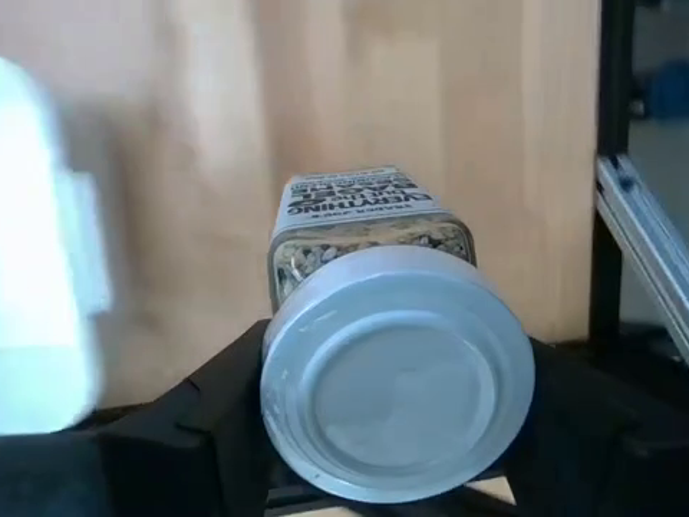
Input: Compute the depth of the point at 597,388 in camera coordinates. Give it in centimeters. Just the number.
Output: 7.1
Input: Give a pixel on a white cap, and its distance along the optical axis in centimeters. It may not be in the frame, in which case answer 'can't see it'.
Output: 396,376, 7.4cm
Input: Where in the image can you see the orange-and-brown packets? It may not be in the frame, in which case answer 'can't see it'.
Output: can't see it
